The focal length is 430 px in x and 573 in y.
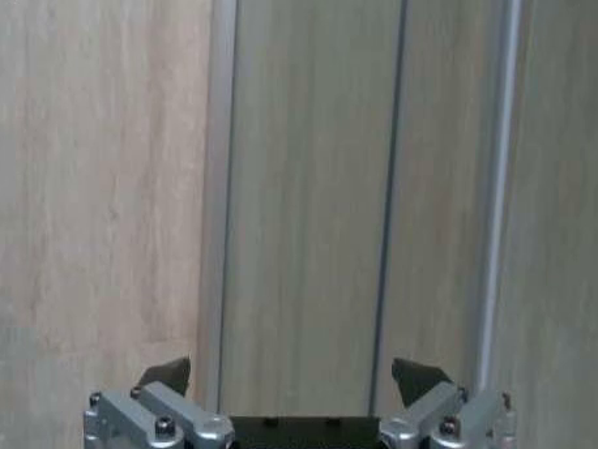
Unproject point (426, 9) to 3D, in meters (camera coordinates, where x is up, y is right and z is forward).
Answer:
(0.141, 0.111, 0.381)

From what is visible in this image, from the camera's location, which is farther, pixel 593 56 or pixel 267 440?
pixel 593 56

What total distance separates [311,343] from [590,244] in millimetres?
805

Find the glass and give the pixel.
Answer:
(293,375)

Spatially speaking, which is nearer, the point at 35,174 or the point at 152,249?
the point at 35,174

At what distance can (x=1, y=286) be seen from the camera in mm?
563

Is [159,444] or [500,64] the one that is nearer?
[159,444]

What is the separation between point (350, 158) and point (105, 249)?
40.1 centimetres

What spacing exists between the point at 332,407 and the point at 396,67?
0.27 metres

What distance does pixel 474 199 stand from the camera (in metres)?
0.36

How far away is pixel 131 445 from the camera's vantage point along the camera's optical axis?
151 mm

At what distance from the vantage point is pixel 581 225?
1.00m

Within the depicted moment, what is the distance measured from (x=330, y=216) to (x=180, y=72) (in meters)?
0.34

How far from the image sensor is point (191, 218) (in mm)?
695

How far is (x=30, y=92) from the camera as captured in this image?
22.07 inches

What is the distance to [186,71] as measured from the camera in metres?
0.67

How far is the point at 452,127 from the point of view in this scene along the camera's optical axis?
0.37 metres

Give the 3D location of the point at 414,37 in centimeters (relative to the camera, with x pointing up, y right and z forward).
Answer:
(12.5, 10.2, 38.7)
